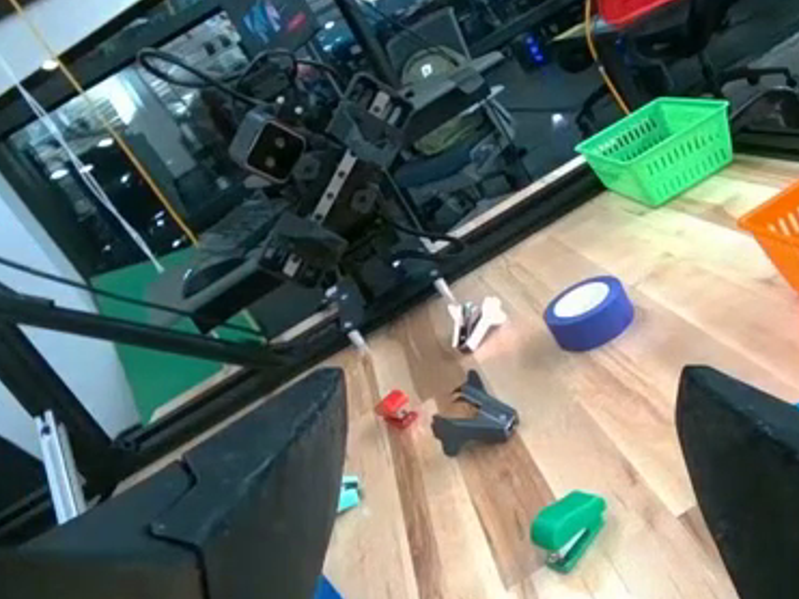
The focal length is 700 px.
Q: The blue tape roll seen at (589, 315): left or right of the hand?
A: My answer: right.
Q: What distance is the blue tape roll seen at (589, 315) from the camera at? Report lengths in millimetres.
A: 490 millimeters from the camera.
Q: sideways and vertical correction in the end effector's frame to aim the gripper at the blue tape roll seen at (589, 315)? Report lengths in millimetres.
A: Shift 81 millimeters to the right and 143 millimeters down.
